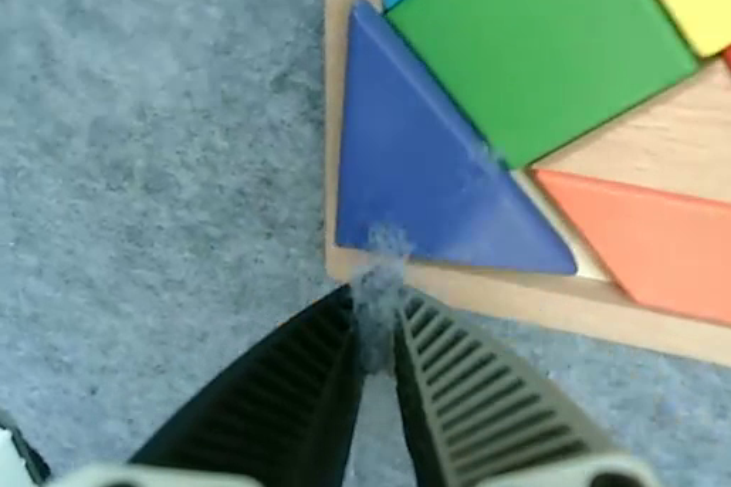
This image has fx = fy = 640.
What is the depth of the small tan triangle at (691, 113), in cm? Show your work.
Actual span ≈ 2.1 cm
Endpoints: (678, 192), (699, 71)
Span in pixels = √((699 − 678)² + (192 − 71)²) = 123 px
Depth = focal length × actual span ÷ span in pixels = 640 × 2.1 ÷ 123 = 10.9 cm
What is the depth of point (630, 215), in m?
0.11
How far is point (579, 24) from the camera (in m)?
0.10
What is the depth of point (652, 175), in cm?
10.9
